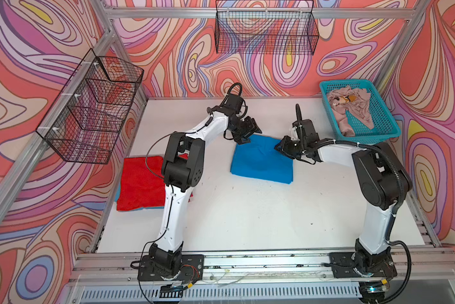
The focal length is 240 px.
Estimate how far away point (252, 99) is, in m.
1.28
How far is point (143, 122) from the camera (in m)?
1.15
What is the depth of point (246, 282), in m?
0.73
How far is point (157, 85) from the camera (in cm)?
122.4
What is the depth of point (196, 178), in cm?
61.6
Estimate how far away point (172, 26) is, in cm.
98.7
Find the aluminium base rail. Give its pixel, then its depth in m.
(227, 278), 0.738 m
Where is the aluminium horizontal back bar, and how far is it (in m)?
(111, 13), 0.907 m
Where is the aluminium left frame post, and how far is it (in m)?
(33, 153), 0.585 m
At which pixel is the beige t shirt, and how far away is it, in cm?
(356, 101), 116.8 cm
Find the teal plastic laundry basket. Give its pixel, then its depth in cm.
(358, 111), 117.5 cm
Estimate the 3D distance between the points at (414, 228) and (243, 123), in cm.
71.3
